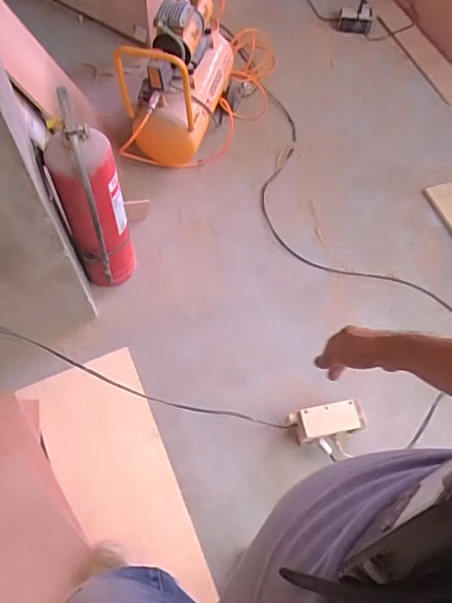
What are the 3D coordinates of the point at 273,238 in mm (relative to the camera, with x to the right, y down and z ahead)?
(163, -220, 1716)

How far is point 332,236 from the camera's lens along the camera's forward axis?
173.5cm

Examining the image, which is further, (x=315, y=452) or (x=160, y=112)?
(x=160, y=112)

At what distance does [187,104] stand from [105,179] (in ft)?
1.723

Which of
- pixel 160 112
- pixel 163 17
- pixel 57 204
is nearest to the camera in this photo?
pixel 57 204

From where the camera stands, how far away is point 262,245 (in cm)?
170.6

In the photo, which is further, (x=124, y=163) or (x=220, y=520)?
(x=124, y=163)

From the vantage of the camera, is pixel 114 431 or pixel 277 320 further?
pixel 277 320

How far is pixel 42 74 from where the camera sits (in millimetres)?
1454

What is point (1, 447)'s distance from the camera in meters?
1.267

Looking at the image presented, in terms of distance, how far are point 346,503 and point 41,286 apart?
3.705ft

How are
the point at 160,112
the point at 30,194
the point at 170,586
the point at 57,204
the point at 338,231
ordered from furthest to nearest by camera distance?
the point at 338,231 → the point at 160,112 → the point at 57,204 → the point at 30,194 → the point at 170,586

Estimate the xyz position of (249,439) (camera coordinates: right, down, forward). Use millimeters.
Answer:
(60, 358, 1315)

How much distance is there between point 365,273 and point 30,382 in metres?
1.079

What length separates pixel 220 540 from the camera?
4.031ft

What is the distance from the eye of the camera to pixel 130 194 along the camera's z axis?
5.222 ft

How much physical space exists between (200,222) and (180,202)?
9.8 cm

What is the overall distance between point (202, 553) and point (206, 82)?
1435 mm

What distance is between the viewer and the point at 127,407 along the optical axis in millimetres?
1343

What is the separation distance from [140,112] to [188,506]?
119.2 cm

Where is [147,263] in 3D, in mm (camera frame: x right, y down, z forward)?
(-262, -128, 1660)

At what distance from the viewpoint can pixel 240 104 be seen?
6.327 ft

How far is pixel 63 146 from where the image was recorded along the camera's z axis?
3.528 ft
